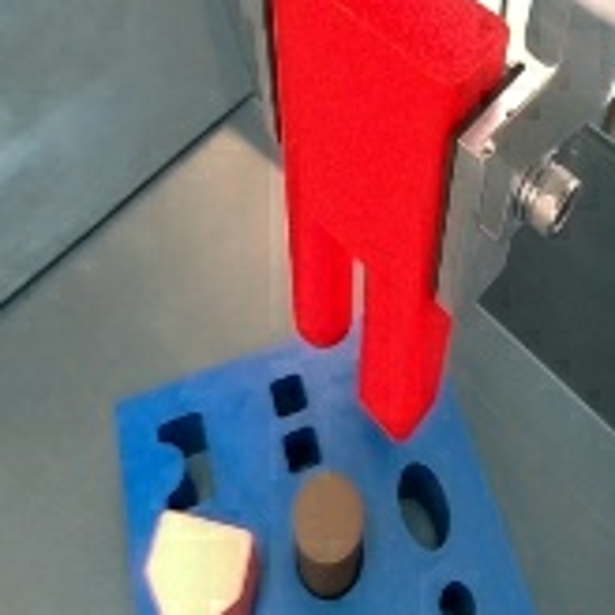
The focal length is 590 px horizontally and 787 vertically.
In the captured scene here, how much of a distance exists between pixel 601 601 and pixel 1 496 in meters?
0.437

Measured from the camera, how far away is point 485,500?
37.9 cm

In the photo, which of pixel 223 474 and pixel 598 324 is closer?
pixel 223 474

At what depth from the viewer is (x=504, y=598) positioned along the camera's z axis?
0.353 meters

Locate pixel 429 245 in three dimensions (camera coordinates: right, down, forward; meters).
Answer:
(0.027, -0.010, 0.126)

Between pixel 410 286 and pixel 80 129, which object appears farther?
pixel 80 129

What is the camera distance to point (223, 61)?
60.4 cm

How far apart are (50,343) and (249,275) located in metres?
0.169

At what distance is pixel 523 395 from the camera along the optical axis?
1.529 feet

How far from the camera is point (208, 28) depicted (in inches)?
23.48

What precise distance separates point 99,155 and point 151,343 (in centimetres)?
14.9

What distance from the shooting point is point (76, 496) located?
1.456ft

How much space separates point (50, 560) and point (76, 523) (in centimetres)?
2.4

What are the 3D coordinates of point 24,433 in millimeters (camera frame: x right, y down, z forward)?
(-218, 73, 467)

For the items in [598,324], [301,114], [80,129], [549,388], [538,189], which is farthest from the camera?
[80,129]

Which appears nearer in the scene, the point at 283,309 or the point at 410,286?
the point at 410,286

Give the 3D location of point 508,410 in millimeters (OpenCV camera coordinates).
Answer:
(162, 62, 460)

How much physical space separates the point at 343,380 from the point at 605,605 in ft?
0.718

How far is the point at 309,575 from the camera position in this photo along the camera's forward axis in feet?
1.110

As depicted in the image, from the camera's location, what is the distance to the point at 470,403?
46.5cm

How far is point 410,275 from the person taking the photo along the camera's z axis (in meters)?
0.134

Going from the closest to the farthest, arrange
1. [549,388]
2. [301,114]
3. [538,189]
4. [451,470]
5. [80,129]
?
[538,189] → [301,114] → [451,470] → [549,388] → [80,129]

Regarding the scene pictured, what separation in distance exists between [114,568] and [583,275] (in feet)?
1.216
